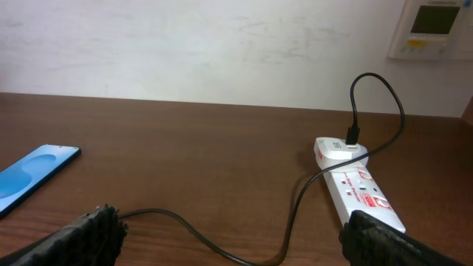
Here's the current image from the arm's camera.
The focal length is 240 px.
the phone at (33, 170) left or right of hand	Left.
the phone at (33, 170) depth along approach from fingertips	23.0 cm.
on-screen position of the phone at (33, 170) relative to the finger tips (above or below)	Above.
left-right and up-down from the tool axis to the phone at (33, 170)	30.7 cm to the left, 13.1 cm down.
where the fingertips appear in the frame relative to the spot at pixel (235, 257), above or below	Above.
